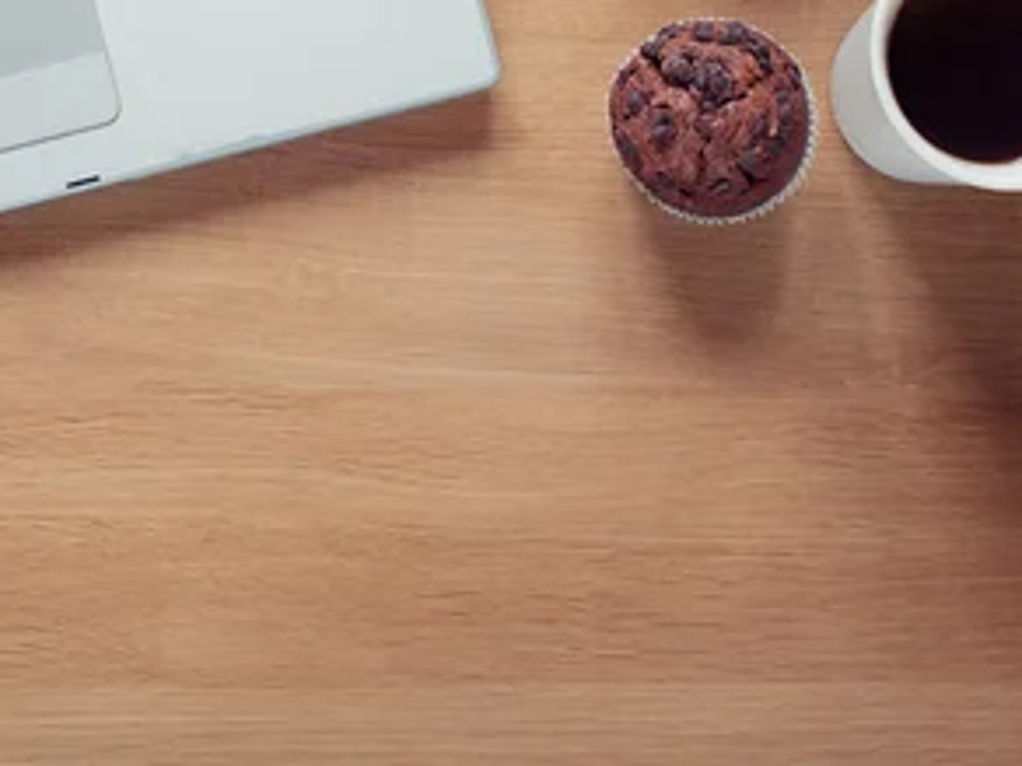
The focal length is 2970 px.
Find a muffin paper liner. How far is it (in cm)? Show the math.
Location: (768, 204)
Opposite edges: (617, 64), (799, 190)
Apparent size = √((799 − 617)² + (190 − 64)²) = 221 px
Real size ≈ 7.5 cm
Distance = focal length × real size / apparent size = 2970 × 7.5 / 221 = 100.8 cm
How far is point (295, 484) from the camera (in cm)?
101.5
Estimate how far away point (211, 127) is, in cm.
99.7
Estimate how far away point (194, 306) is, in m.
1.02
